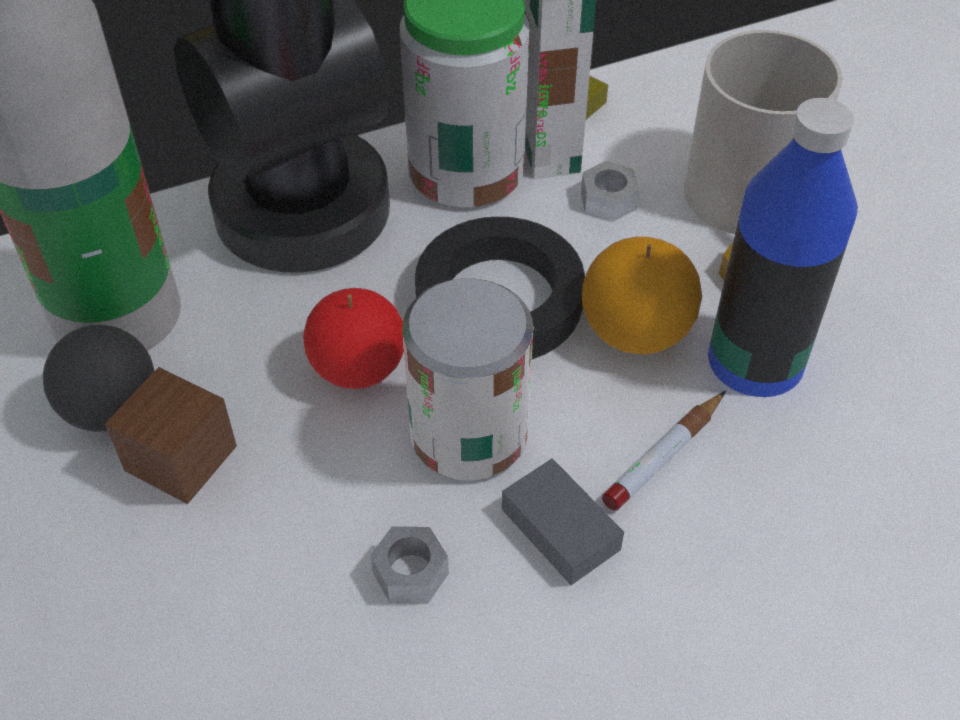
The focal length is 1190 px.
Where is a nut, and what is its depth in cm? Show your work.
Location: (405, 546)
Opposite edges: (371, 564), (447, 564)
Span in pixels = 447 − 371 = 76 px
Real span ≈ 4.3 cm
Depth = focal length × real span ÷ span in pixels = 1190 × 4.3 ÷ 76 = 67.3 cm
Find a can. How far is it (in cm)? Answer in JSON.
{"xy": [468, 377], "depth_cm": 65.1}
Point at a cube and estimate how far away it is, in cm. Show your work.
Location: (172, 434)
Opposite edges: (130, 397), (215, 469)
Span in pixels = √((215 − 130)² + (469 − 397)²) = 111 px
Real span ≈ 6.8 cm
Depth = focal length × real span ÷ span in pixels = 1190 × 6.8 ÷ 111 = 72.9 cm
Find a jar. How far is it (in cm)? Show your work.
Location: (465, 97)
Opposite edges: (404, 103), (526, 103)
Span in pixels = 526 − 404 = 122 px
Real span ≈ 8.5 cm
Depth = focal length × real span ÷ span in pixels = 1190 × 8.5 ÷ 122 = 82.9 cm
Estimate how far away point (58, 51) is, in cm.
62.1
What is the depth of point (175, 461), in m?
0.692
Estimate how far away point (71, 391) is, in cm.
71.2
